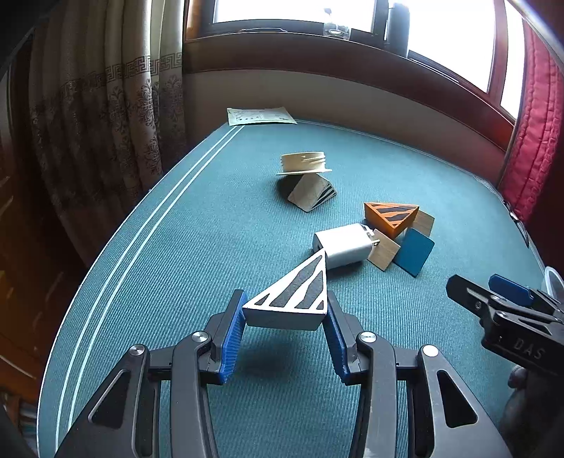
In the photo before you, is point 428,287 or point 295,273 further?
point 428,287

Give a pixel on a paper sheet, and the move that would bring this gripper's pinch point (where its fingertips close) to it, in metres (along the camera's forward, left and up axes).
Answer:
(261,116), offset (0.296, 0.046, 0.306)

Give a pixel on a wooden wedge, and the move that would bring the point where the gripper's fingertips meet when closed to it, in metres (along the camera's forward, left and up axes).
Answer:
[384,251], offset (0.050, -0.093, 0.023)

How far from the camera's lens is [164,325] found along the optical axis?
0.127m

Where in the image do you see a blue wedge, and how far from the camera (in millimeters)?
[414,252], 179 millimeters

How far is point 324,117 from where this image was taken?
50.0cm

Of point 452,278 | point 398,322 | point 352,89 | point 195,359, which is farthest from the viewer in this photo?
point 352,89

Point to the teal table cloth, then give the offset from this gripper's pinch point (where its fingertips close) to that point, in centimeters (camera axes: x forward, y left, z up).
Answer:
(176,268), offset (3.0, 8.5, 1.1)

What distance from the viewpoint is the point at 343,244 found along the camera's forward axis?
166 millimetres

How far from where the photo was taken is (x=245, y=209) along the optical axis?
21.8cm

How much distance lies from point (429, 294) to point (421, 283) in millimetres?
14

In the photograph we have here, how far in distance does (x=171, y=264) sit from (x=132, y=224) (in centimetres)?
7.8

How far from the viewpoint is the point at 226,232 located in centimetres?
19.3

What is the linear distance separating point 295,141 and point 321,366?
34.7cm

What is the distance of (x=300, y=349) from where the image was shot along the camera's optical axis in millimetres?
128

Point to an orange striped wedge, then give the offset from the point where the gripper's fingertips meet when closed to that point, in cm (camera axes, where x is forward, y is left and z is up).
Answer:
[391, 214], offset (5.7, -10.5, 5.7)

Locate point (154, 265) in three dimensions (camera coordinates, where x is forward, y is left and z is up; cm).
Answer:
(15.9, 10.7, -2.2)

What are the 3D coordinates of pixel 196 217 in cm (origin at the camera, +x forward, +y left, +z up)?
(20.3, 8.6, 2.1)

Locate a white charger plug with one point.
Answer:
(343, 244)

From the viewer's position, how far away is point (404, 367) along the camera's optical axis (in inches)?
2.43

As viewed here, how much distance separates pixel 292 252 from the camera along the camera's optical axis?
0.609 feet

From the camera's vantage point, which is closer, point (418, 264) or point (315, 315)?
point (315, 315)

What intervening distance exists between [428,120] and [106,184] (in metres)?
1.021
